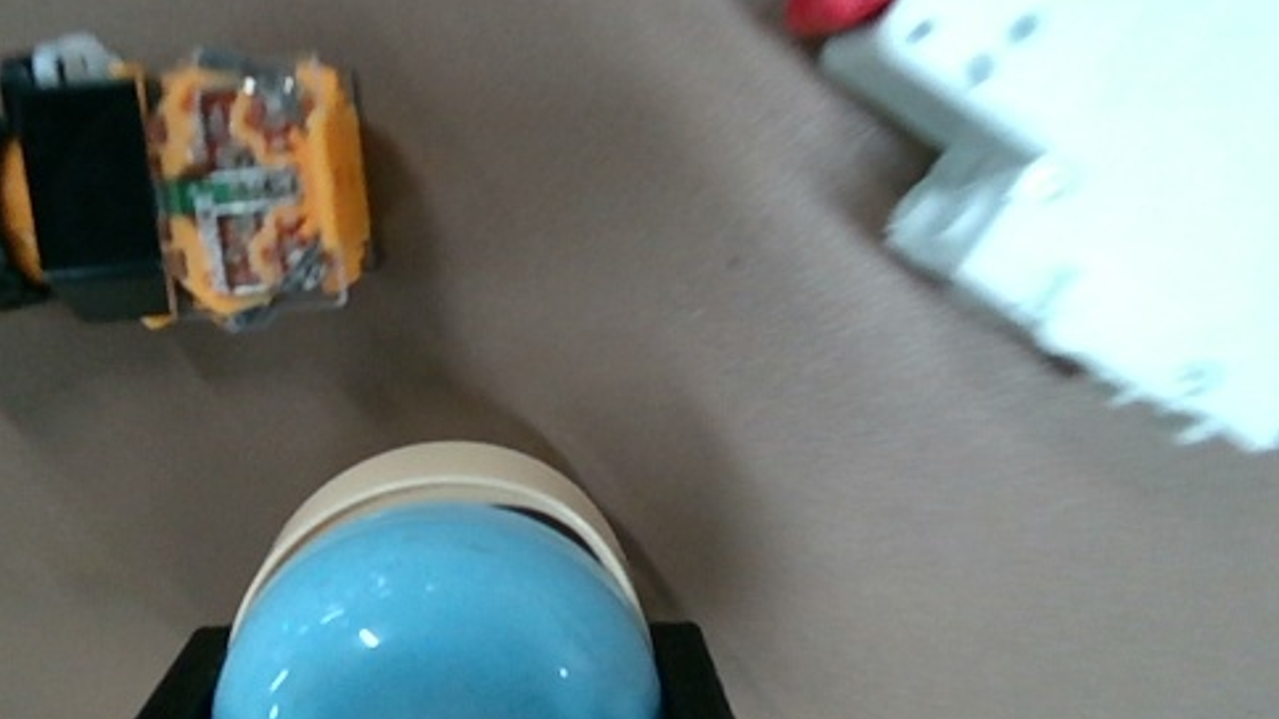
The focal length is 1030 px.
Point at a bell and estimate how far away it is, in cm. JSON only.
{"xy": [434, 712], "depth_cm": 11.4}
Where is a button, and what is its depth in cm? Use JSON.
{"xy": [59, 207], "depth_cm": 13.1}
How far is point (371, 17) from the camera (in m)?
0.153
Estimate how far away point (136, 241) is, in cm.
13.2
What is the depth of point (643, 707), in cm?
12.4
